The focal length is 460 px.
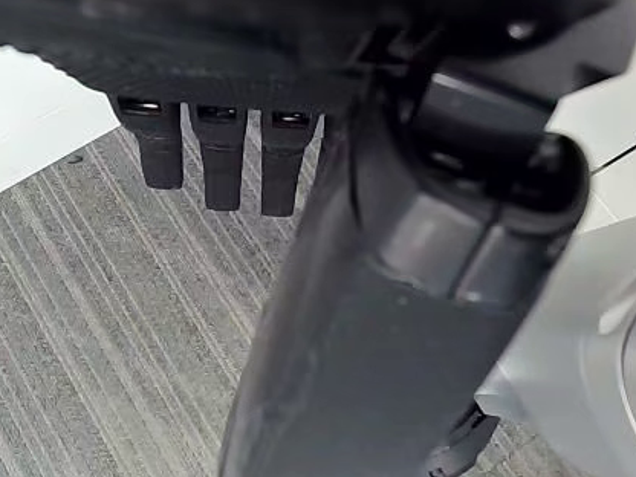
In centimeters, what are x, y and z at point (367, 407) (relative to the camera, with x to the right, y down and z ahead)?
(0.8, 2.8, 7.9)

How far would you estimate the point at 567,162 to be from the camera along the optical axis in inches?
2.57

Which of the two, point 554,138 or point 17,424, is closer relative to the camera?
point 554,138

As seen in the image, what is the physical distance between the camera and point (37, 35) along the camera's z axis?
0.058 metres

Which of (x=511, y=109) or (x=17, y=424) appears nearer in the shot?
(x=511, y=109)

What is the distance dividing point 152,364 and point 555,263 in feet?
2.205

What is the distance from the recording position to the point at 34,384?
0.648 m

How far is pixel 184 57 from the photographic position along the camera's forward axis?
0.211 ft

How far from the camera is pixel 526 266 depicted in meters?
0.062

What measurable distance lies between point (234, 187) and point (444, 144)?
0.324 ft

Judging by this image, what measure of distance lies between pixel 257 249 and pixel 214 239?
0.220 feet

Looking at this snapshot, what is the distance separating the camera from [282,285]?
0.078 meters

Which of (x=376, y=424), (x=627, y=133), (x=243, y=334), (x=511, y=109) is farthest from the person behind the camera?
(x=243, y=334)

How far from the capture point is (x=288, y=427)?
0.083 meters

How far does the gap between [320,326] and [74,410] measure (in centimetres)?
70.3

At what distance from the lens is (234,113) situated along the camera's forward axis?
109mm

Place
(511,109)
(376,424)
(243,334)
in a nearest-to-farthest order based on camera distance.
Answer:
(511,109)
(376,424)
(243,334)

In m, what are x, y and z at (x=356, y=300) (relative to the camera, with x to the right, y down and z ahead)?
(0.005, 0.009, 0.066)

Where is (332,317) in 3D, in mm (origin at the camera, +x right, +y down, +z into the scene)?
(2, 12, 69)

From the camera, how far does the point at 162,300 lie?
67.3 centimetres

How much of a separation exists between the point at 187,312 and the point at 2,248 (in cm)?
30.1

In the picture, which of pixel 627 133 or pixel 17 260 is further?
pixel 17 260

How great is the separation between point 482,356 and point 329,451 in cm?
3.4
